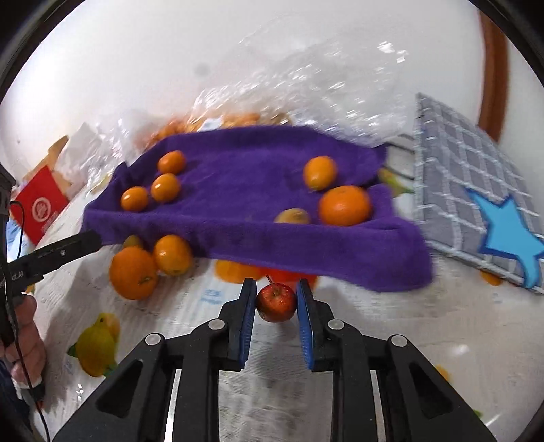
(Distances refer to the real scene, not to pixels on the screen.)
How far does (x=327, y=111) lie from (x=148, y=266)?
0.30m

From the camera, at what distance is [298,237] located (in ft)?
0.44

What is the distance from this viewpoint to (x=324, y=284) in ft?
0.47

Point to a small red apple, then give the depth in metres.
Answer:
[276, 303], 0.107 metres

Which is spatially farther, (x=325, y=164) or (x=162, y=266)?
(x=325, y=164)

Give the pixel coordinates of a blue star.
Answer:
(508, 229)

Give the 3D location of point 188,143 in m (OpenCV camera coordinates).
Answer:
(-0.147, -0.149, 0.306)

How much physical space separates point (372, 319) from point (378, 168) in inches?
5.55

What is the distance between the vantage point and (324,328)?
0.254 ft

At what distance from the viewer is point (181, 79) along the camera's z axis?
0.38 meters

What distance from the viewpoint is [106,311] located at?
0.13 meters

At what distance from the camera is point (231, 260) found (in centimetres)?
16.2

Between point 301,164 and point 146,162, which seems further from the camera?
point 146,162

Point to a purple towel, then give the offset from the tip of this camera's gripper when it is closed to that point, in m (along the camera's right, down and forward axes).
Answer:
(238, 190), offset (-0.042, -0.082, 0.095)

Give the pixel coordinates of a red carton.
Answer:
(37, 210)

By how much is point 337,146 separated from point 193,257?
21.3 centimetres

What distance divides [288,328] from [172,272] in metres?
0.10

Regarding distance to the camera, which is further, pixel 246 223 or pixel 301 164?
pixel 301 164

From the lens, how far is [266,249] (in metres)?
0.15

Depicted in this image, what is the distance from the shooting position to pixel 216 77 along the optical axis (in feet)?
1.11

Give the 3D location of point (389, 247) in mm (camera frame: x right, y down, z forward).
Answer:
(72, 9, 120)
